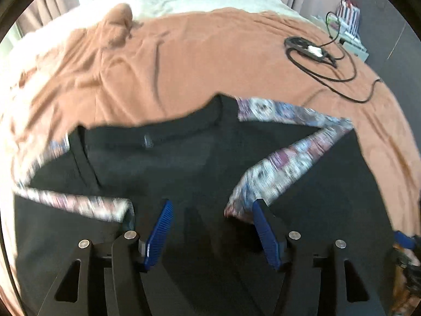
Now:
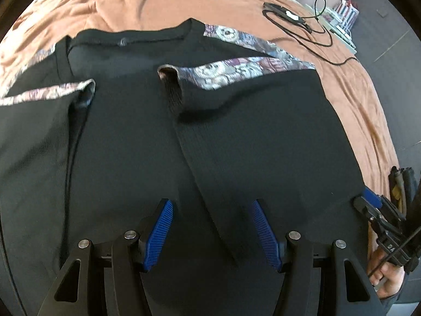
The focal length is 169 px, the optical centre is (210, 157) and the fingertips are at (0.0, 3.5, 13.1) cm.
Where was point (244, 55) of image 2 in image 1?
[287, 138]
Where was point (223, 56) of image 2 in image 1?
[265, 146]
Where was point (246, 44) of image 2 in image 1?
[285, 119]
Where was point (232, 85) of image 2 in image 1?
[283, 194]
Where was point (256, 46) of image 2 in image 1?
[296, 119]
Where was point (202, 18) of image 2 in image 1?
[231, 91]
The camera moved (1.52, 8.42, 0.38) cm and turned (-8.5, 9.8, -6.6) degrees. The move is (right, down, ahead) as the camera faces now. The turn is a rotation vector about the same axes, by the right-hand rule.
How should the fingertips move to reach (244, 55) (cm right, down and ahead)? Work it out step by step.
Same point in image 1: (287, 138)
Lens distortion: too large to triangulate
Depth by eye ≈ 17.6 cm
Right of the camera ≈ 4.2 cm
Down from the camera ≈ -12.5 cm
From the fingertips = (right, down, depth) − fingertips = (4.2, -12.5, 17.6) − (0.0, 3.5, 13.1) = (4.2, -16.0, 4.5) cm
Between the fingers? no
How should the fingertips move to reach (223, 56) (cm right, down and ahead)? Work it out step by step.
Same point in image 1: (265, 146)
Lens distortion: too large to triangulate
Depth by eye ≈ 16.7 cm
Right of the camera ≈ 1.5 cm
Down from the camera ≈ -11.6 cm
From the fingertips = (right, down, depth) − fingertips = (1.5, -11.6, 16.7) − (0.0, 3.5, 13.1) = (1.5, -15.1, 3.6) cm
Between the fingers? no
